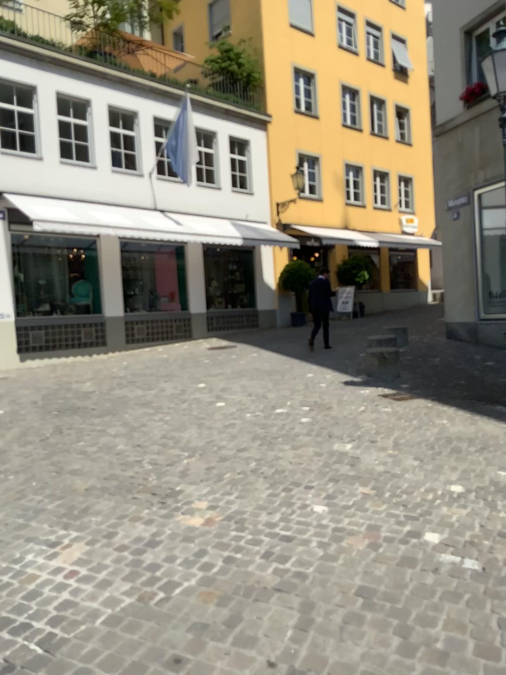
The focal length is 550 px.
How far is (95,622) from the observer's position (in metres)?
2.47

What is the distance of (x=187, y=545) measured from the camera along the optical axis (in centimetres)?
313

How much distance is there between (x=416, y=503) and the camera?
3.50m

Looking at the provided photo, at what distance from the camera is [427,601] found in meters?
2.50

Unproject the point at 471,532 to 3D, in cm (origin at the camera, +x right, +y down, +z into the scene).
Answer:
(122, 110, 310)

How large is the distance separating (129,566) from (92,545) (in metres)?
0.36

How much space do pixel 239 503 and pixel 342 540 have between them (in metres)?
0.83

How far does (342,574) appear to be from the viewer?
2738mm

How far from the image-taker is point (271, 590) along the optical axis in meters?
2.63

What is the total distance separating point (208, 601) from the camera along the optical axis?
101 inches

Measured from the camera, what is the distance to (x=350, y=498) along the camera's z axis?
363 cm

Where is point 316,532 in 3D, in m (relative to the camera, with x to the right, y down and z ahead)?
(0.36, 1.14, 3.19)

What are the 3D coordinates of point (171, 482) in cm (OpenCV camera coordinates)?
(-62, 110, 413)

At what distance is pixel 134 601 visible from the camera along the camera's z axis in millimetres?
2609
